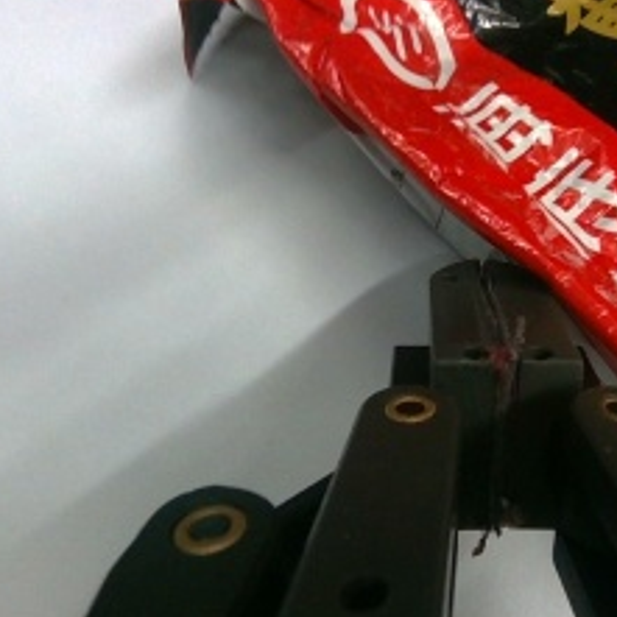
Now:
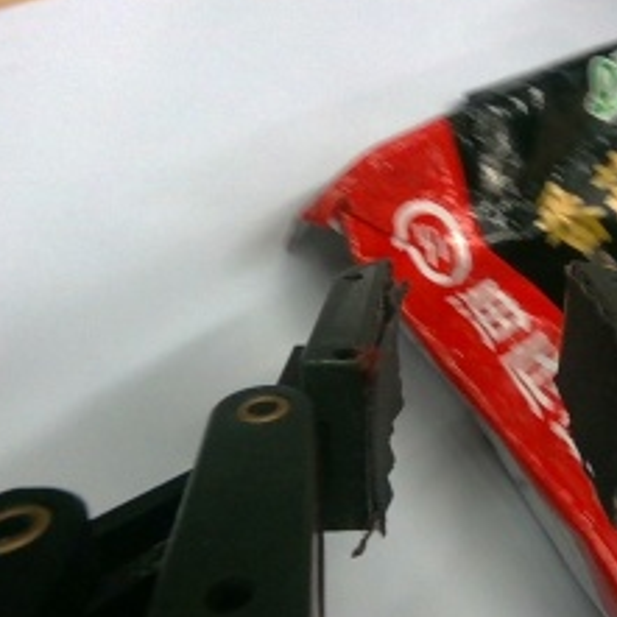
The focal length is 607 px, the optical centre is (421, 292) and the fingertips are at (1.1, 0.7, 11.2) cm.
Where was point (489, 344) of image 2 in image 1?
[501, 166]
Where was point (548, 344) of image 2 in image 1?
[586, 165]
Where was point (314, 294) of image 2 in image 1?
[245, 133]
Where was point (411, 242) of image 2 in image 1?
[367, 28]
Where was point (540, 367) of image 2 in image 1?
[578, 195]
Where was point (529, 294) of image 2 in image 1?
[549, 100]
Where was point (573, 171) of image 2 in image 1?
out of view
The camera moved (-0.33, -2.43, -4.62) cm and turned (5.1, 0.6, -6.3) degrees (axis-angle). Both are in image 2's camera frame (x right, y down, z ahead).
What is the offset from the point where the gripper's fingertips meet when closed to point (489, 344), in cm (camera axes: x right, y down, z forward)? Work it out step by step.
Same point in image 1: (501, 166)
Lens distortion: small
With the camera's turn undone = (501, 166) rotated by (-5.1, -0.6, 6.3) degrees = (504, 231)
Disparity in y = 231 - 344 = -113 px
Pixels from centre = 231 - 292 = -61 px
Depth = (focal length × move down - pixels from centre × move ahead) / disparity = (607 × (-2.43) - (-61) × (-4.62)) / (-113) = (-1475.01 - 281.82) / (-113) = -1756.83 / (-113) = 15.5 cm
Right of the camera = (x - centre x) × depth / focal length = (489 - 421) × 15.5 / 607 = 1.7 cm
Down from the camera = (y - centre y) × depth / focal length = (344 - 292) × 15.5 / 607 = 1.3 cm
From the fingertips = (right, down, depth) - fingertips = (1.7, 1.3, 15.5) - (1.1, 0.7, 11.2) = (0.6, 0.6, 4.3) cm
Would the fingertips close on that exact spot? no
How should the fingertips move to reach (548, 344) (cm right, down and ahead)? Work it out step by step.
Same point in image 1: (586, 165)
Lens distortion: small
With the camera's turn undone = (586, 165) rotated by (-5.1, -0.6, 6.3) degrees = (587, 239)
Disparity in y = 239 - 344 = -105 px
Pixels from centre = 239 - 292 = -53 px
Depth = (focal length × move down - pixels from centre × move ahead) / disparity = (607 × (-2.43) - (-53) × (-4.62)) / (-105) = (-1475.01 - 244.86) / (-105) = -1719.87 / (-105) = 16.4 cm
Right of the camera = (x - centre x) × depth / focal length = (548 - 421) × 16.4 / 607 = 3.4 cm
Down from the camera = (y - centre y) × depth / focal length = (344 - 292) × 16.4 / 607 = 1.4 cm
From the fingertips = (right, down, depth) - fingertips = (3.4, 1.4, 16.4) - (1.1, 0.7, 11.2) = (2.3, 0.7, 5.2) cm
Would the fingertips close on that exact spot? no
